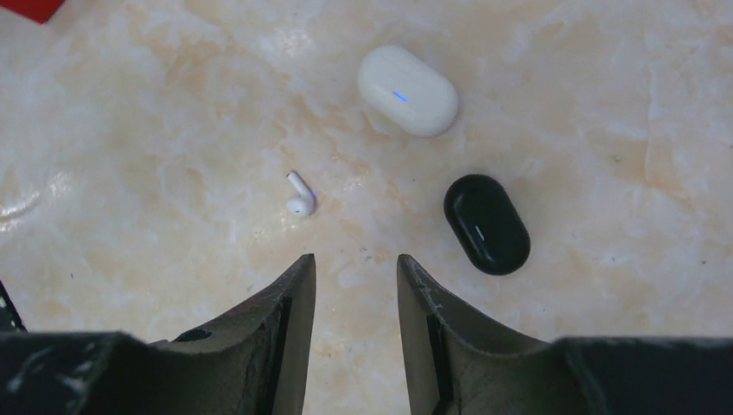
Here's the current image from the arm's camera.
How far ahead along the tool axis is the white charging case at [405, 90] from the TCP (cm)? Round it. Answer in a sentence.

Along the tool axis, the white charging case at [405, 90] sits beyond the tool tip by 12 cm.

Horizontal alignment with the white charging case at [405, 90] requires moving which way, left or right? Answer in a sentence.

For alignment with the white charging case at [405, 90], the direction of travel is right.

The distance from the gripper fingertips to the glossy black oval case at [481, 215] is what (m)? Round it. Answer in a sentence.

The distance from the fingertips to the glossy black oval case at [481, 215] is 0.11 m.

